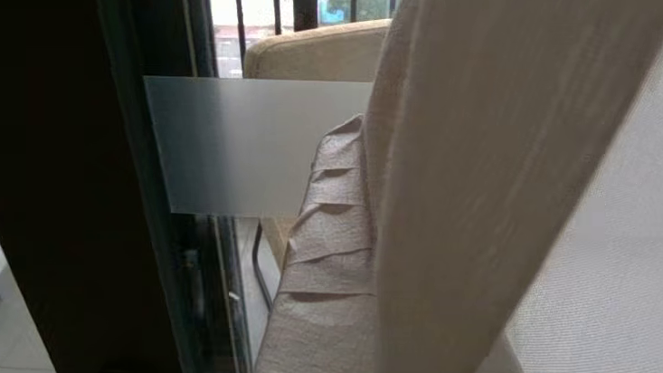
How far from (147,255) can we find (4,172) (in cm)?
8.4

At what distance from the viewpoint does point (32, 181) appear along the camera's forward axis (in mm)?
289

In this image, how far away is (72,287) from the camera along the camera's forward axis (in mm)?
332

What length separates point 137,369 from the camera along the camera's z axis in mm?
364

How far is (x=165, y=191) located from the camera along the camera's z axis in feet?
1.069

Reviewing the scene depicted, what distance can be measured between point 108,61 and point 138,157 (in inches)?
2.12

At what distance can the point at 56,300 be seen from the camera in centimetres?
33.7

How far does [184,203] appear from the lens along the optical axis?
0.337m

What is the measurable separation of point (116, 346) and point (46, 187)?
117 millimetres

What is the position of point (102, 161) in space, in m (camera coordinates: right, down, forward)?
(-0.113, -0.012, 0.287)

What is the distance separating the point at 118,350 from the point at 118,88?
0.176 metres

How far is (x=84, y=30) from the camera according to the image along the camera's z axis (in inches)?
9.82

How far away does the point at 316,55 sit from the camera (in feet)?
4.933

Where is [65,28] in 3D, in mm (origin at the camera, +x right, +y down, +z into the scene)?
(-115, -68, 249)

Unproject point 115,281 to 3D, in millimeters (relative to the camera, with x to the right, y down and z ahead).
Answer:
(-123, 54, 330)

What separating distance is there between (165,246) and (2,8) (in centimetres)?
15.1

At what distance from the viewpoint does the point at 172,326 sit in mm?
354
